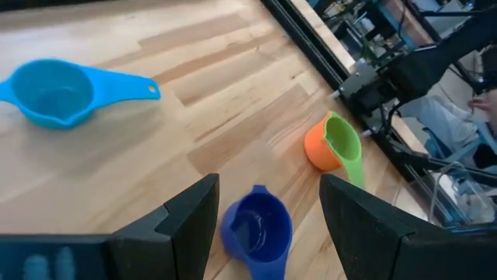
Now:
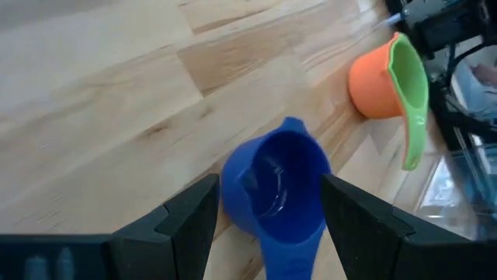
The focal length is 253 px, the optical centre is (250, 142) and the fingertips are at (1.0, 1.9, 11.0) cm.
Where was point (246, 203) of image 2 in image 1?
[236, 242]
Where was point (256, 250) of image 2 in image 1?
[247, 273]
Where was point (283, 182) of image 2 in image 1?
[262, 225]
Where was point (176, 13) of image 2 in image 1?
[183, 133]
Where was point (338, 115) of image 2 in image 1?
[300, 173]
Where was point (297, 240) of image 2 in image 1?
[271, 261]
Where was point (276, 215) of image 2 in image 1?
[260, 248]
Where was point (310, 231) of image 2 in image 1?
[280, 253]
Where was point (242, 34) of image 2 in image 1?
[226, 134]
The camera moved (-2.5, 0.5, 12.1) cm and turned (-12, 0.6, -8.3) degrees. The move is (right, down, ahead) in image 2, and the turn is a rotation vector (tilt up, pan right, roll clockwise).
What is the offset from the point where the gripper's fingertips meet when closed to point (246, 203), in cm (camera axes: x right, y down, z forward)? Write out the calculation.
Match in image 1: (236, 242)
Lens distortion: small
Corrected for the turn = (236, 242) rotated by (12, -0.6, 8.3) degrees = (224, 182)
Shift in x = 224 - 246 = -22 px
Pixels from centre = 224 - 250 = -26 px
Depth = (focal length * move right - pixels from centre * move ahead) / shift = (253 * (-2.5) - (-26) * 12.1) / (-22) = (-632.5 - (-314.6)) / (-22) = -317.9 / (-22) = 14.4 cm
Right of the camera = (x - centre x) * depth / focal length = (246 - 250) * 14.4 / 253 = -0.2 cm
Down from the camera = (y - centre y) * depth / focal length = (203 - 142) * 14.4 / 253 = 3.5 cm
From the fingertips = (right, down, depth) - fingertips = (-0.2, 3.5, 14.4) - (1.0, 1.9, 11.0) = (-1.2, 1.6, 3.4) cm
If I closed now, would that point be between the fingertips? no
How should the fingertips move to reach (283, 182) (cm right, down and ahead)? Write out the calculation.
Match in image 1: (262, 225)
Lens distortion: small
Corrected for the turn = (262, 225) rotated by (12, -0.6, 8.3) degrees = (251, 170)
Shift in x = 251 - 283 = -32 px
Pixels from centre = 251 - 250 = 1 px
Depth = (focal length * move right - pixels from centre * move ahead) / shift = (253 * (-2.5) - 1 * 12.1) / (-32) = (-632.5 - 12.1) / (-32) = -644.6 / (-32) = 20.1 cm
Right of the camera = (x - centre x) * depth / focal length = (283 - 250) * 20.1 / 253 = 2.6 cm
Down from the camera = (y - centre y) * depth / focal length = (182 - 142) * 20.1 / 253 = 3.2 cm
From the fingertips = (right, down, depth) - fingertips = (2.6, 3.2, 20.1) - (1.0, 1.9, 11.0) = (1.6, 1.3, 9.1) cm
If I closed now, would that point be between the fingertips? no
